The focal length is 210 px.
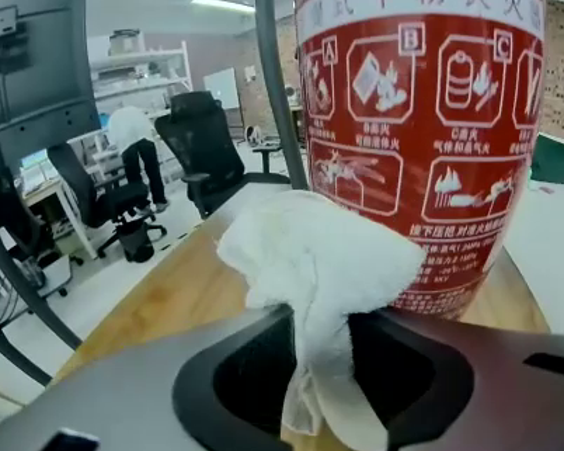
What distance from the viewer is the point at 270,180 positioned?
1340mm

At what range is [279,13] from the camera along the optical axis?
2569 mm

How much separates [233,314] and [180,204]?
2390 millimetres

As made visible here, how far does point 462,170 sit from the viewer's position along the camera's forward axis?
0.053m

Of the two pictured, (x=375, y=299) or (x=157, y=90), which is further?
(x=157, y=90)

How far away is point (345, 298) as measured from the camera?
8.4 centimetres

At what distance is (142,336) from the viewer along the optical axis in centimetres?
25.0

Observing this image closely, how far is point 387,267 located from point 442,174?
0.144ft

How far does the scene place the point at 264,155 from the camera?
139.8 centimetres

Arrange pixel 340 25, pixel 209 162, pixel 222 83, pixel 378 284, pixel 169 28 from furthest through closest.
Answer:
pixel 222 83 → pixel 169 28 → pixel 209 162 → pixel 378 284 → pixel 340 25

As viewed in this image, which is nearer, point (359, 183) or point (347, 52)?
point (347, 52)

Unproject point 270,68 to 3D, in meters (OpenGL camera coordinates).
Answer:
(-0.012, 0.112, -0.129)

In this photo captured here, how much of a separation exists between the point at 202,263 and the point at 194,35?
4287mm

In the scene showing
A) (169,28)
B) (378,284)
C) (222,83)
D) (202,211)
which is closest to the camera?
(378,284)

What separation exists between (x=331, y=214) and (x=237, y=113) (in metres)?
4.569

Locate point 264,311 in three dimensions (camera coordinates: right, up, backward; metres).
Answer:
(-0.008, -0.038, -0.093)

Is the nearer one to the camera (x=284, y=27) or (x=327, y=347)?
(x=327, y=347)

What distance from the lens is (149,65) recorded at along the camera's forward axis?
7.543 ft

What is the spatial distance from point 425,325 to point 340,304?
0.113 feet

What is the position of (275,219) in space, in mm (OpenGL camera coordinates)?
(-3, 3, -103)

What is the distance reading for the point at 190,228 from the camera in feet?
6.306

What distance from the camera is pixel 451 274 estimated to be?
0.258 feet

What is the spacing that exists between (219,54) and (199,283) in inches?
182.97
